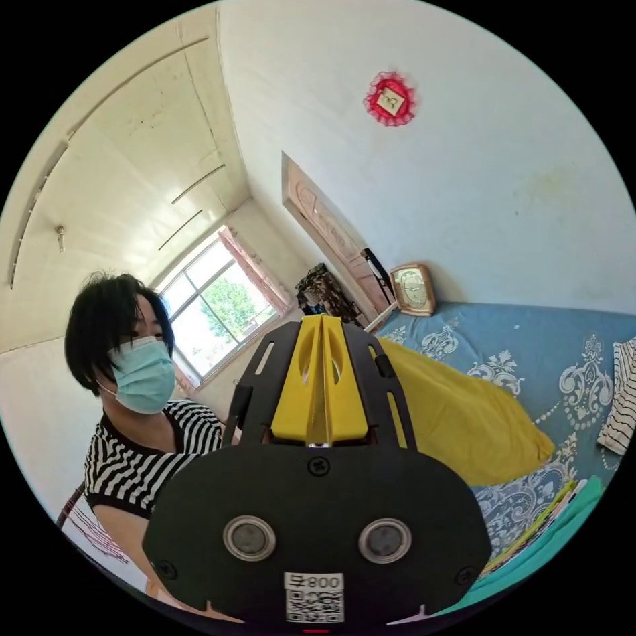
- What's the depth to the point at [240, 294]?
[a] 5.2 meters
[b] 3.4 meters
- b
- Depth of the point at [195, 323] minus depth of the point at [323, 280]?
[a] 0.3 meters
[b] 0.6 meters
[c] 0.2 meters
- b
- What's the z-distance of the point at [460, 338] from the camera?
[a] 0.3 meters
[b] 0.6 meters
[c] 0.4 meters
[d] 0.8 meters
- b
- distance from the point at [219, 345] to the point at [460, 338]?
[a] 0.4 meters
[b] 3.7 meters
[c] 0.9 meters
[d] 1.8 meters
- b
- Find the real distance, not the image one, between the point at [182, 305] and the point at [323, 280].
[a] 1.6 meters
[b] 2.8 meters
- b
